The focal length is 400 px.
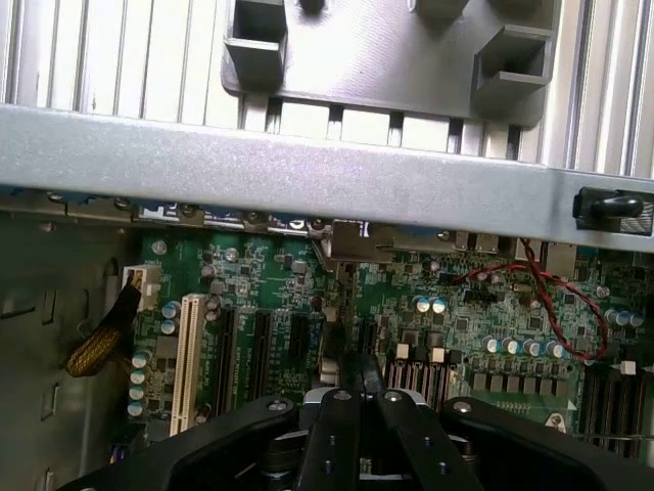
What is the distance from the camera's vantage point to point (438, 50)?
0.835 feet

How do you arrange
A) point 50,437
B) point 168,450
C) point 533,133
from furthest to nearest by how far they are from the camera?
point 533,133 → point 50,437 → point 168,450

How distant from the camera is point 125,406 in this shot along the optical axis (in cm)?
24.3

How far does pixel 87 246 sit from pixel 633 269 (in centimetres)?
31.5

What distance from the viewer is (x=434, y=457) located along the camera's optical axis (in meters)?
0.08

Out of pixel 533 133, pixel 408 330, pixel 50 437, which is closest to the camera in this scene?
pixel 50 437

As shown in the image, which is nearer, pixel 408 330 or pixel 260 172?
pixel 260 172

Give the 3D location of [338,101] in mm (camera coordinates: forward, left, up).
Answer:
(254, -8, 94)

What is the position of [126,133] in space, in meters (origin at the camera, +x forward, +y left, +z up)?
(0.083, 0.042, 0.024)

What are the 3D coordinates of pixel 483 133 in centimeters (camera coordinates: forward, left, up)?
(26.6, -10.5, 7.7)

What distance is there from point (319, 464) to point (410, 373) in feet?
0.56

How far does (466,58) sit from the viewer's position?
0.26 metres

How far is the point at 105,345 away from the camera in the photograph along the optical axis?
0.17 meters

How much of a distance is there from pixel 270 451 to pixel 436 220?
6.8cm

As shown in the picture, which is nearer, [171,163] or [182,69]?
[171,163]

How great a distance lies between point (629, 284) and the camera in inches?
9.88

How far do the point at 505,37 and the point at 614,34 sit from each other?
0.11 m

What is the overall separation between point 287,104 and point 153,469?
22.5 centimetres

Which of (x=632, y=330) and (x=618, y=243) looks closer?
(x=618, y=243)

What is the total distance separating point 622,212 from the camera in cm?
8.3

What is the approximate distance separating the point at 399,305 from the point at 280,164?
0.17m

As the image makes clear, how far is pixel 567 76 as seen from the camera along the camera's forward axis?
0.881 feet

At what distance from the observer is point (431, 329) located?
0.24m
